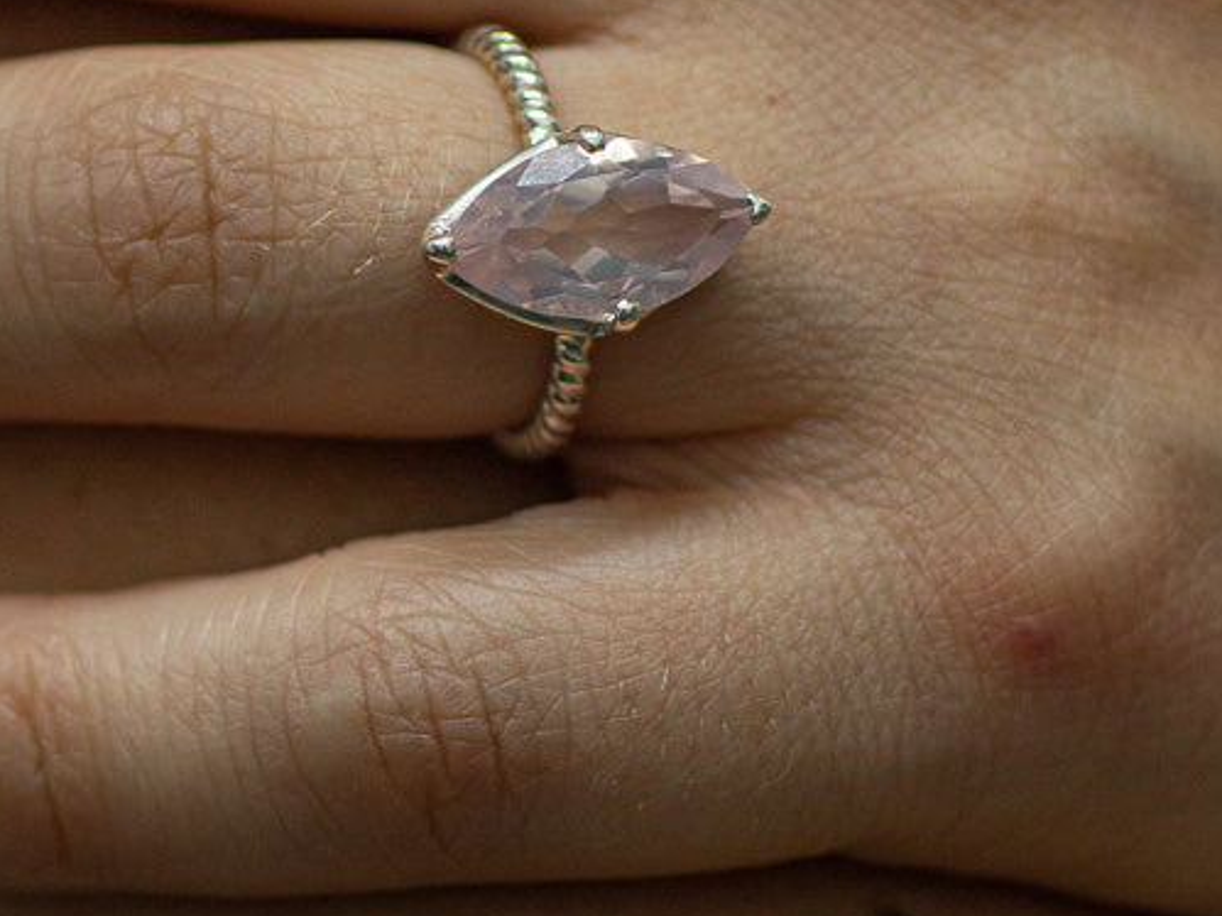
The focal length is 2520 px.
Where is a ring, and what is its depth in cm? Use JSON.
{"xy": [581, 236], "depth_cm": 11.5}
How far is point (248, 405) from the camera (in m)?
0.119
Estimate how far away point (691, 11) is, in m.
0.123
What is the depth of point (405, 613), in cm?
11.5
